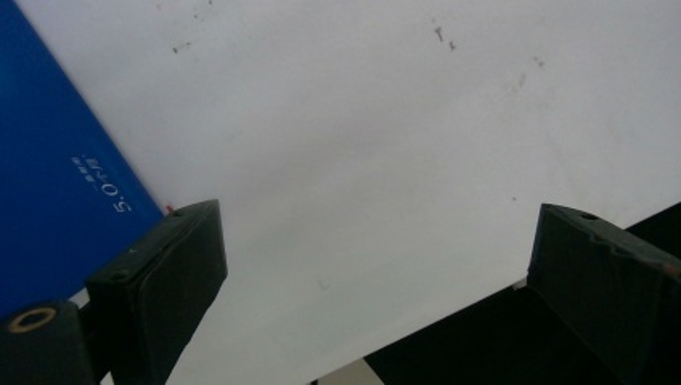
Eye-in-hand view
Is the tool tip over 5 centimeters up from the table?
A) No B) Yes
B

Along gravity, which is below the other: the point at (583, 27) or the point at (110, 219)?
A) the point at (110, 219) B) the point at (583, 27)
B

